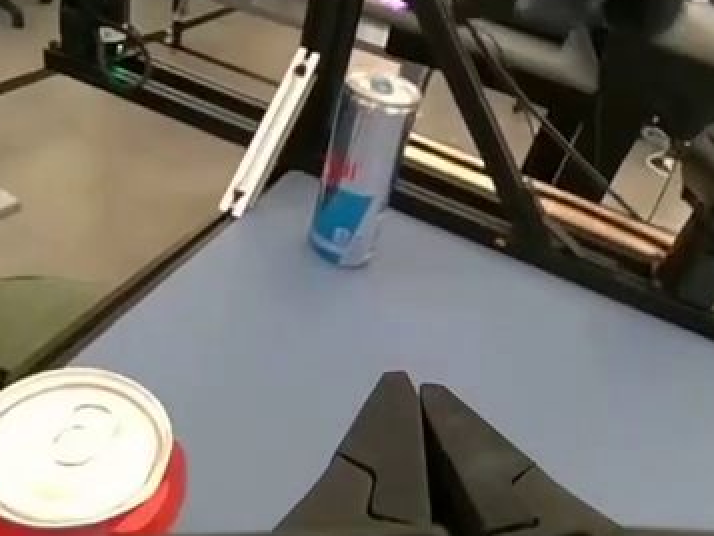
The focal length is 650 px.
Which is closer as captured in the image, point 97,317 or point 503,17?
point 503,17

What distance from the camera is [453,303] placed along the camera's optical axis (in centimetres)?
49.5

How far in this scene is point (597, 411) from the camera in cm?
43.2

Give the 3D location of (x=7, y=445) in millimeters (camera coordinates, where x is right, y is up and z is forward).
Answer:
(-95, -48, 174)

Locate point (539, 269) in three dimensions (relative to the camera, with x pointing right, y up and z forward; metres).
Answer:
(0.160, -0.001, 0.568)

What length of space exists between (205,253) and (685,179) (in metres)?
0.382

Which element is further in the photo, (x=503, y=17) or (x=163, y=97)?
(x=163, y=97)

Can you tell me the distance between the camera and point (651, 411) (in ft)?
1.461

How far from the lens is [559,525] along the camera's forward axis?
0.195ft

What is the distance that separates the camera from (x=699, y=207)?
0.513 metres

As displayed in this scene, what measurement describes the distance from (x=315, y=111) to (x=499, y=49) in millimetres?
404

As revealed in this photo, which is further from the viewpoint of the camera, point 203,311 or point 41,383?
point 203,311

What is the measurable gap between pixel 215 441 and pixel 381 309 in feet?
0.564

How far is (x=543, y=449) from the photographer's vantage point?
1.277ft

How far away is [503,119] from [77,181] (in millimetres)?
1471

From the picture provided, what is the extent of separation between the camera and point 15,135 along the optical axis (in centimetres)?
209.4

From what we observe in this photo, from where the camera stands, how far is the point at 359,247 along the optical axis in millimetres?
488
